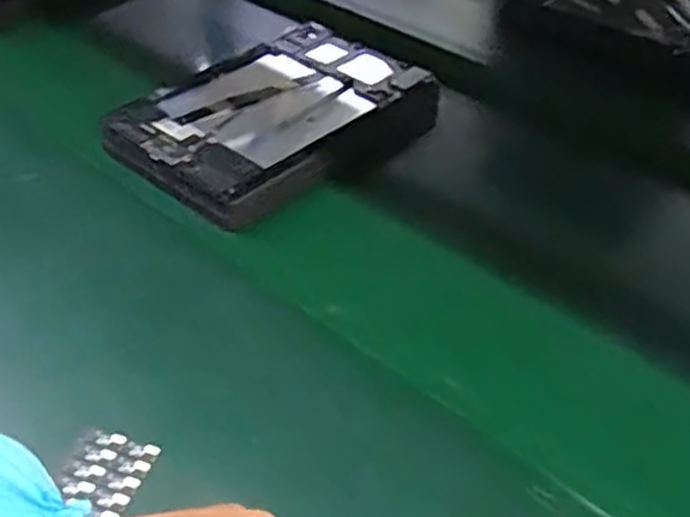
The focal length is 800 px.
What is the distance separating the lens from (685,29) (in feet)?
2.42

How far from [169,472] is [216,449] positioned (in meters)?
0.03

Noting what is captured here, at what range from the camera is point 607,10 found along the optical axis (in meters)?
0.80

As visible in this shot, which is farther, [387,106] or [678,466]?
[387,106]

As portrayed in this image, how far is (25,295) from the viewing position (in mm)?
489

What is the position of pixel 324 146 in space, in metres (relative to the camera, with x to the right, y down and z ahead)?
(-0.015, -0.083, 0.592)

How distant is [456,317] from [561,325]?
6.3 centimetres

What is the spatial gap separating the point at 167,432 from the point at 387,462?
11.7cm

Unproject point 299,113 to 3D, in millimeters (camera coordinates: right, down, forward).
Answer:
(-37, -116, 637)

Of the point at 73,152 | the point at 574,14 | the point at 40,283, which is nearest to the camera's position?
the point at 40,283

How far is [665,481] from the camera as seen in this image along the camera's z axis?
0.41 meters

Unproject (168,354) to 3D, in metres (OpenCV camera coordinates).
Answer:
(-0.103, 0.056, 0.462)

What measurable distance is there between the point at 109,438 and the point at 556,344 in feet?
0.85

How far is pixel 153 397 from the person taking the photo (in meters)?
0.44

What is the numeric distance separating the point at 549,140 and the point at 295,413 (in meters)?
0.46

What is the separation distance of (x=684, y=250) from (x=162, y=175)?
21.33 inches

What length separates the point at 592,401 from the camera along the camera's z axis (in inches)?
17.53

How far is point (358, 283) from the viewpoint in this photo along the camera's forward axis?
510mm

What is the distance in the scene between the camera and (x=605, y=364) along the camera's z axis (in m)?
0.47

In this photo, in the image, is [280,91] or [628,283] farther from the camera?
[628,283]

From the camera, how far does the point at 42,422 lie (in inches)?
16.66

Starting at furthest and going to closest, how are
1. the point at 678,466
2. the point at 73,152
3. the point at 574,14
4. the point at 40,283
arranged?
the point at 574,14 > the point at 73,152 > the point at 40,283 > the point at 678,466

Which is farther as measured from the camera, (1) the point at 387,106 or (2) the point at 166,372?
(1) the point at 387,106
